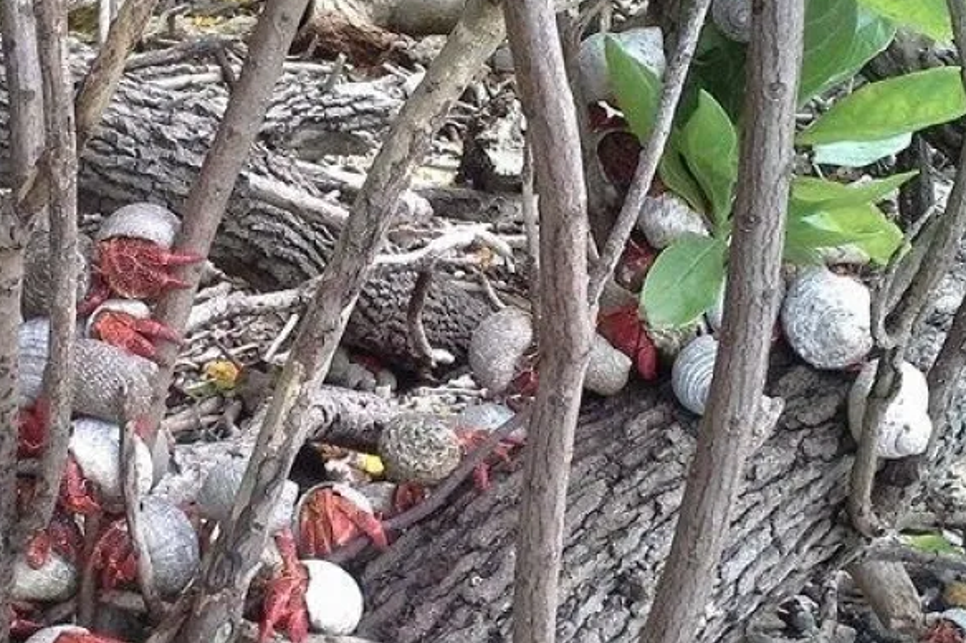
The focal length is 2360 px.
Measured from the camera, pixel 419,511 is 53.5in away.
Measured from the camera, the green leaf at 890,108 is 51.6in away.
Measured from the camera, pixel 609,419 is 56.6in away.
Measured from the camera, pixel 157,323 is 52.2in away.
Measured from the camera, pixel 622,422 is 56.4in away.
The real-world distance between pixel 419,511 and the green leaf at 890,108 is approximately 13.8in.
